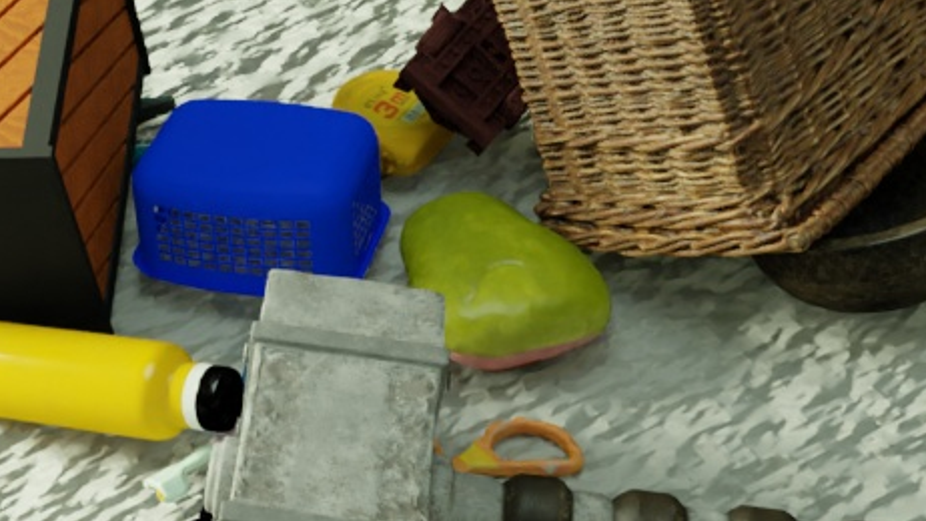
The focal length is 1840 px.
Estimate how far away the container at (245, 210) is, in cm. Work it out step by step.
Opposite edges: (133, 206), (390, 208)
Real size ≈ 12.2 cm
Apparent size = sqrt((390 - 133)^2 + (208 - 206)^2) = 257 px
Depth = focal length * real size / apparent size = 1840 * 12.2 / 257 = 87.3 cm
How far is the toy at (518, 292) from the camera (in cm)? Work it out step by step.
Opposite edges: (407, 280), (605, 282)
Real size ≈ 9.0 cm
Apparent size = sqrt((605 - 407)^2 + (282 - 280)^2) = 198 px
Depth = focal length * real size / apparent size = 1840 * 9.0 / 198 = 83.6 cm
